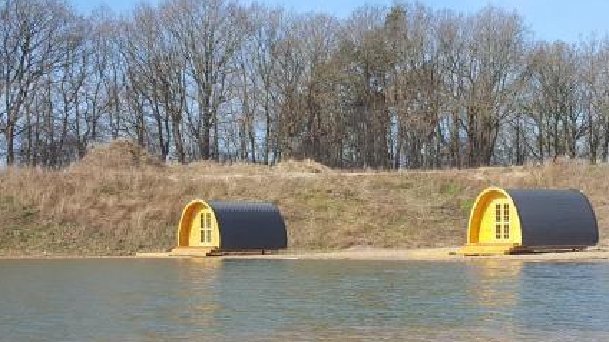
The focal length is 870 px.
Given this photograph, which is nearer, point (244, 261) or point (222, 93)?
point (244, 261)

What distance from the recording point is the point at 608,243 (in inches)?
1346

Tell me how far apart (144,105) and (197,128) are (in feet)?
15.8

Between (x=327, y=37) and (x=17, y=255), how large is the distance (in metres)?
33.4

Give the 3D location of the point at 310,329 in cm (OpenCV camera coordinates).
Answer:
(8, 212, 1153)

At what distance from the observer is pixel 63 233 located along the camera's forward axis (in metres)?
40.3

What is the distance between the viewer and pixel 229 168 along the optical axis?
168 feet

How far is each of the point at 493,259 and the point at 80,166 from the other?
27.1 m

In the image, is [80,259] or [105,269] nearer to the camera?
[105,269]

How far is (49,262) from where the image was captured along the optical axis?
3302cm

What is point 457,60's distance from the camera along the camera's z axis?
63.3m

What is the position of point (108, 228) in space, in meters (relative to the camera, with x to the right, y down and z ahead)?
(-9.11, 2.71, 41.01)

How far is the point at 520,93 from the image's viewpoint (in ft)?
202

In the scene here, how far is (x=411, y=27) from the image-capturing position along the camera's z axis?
64306 mm

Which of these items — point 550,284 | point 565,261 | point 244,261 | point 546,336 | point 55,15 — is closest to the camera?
point 546,336

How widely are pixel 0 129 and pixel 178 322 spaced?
2001 inches

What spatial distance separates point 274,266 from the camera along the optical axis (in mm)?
26887

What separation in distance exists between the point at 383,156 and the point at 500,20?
12876 mm

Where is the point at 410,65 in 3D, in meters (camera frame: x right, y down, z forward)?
(7.72, -7.61, 63.95)

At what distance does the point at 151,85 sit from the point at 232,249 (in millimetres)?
34110

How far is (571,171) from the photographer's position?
43.1 m

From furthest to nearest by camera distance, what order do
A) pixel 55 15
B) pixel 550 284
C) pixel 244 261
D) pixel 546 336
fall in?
pixel 55 15
pixel 244 261
pixel 550 284
pixel 546 336

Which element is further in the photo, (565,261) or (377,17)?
(377,17)
